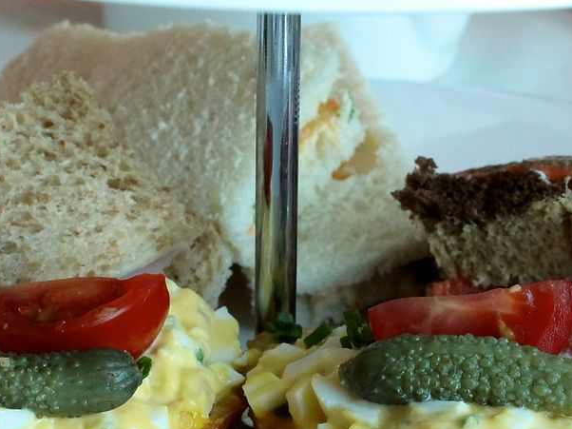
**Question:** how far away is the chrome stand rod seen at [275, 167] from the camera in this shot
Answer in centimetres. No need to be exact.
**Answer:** 37

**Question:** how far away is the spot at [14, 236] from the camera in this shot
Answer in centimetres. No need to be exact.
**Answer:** 38

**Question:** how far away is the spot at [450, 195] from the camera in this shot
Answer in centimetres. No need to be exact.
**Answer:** 38

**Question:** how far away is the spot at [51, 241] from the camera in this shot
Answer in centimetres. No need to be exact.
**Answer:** 38

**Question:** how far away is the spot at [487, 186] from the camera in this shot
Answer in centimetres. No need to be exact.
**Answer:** 38

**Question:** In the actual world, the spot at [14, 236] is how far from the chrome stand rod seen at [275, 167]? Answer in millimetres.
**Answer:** 49

